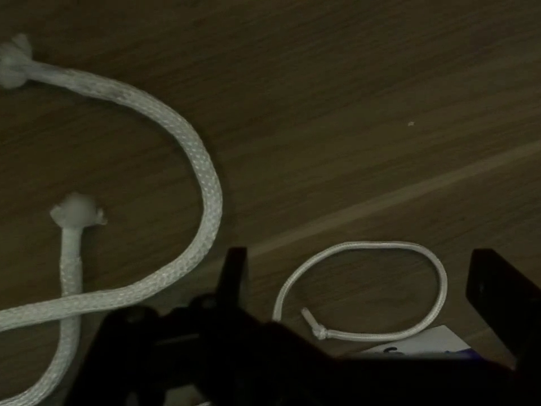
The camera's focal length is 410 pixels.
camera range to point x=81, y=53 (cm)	27.1
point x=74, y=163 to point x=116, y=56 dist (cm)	7.7
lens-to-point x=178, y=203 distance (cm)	30.3
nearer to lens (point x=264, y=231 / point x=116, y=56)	point x=116, y=56
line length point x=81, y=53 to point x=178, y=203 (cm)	11.5
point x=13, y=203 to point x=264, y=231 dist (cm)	17.4
